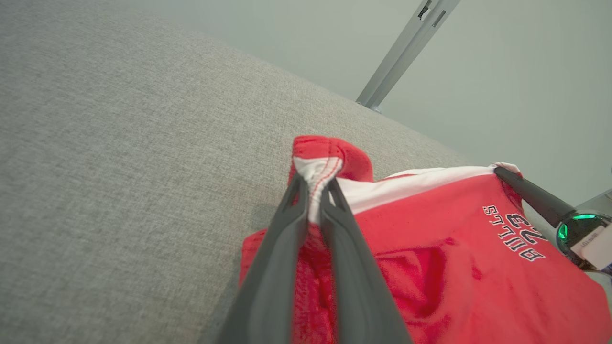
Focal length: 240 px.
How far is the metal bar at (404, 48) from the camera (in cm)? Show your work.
Physical size ≈ 6.1 cm
Opposite edges: (395, 41), (416, 57)
Size in pixels = √((416 − 395)² + (57 − 41)²) = 26 px
Depth = focal length × physical size / size in pixels = 240 × 6.1 / 26 = 56.3 cm
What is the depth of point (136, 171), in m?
0.110
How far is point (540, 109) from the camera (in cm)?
59.6
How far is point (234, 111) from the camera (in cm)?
17.3
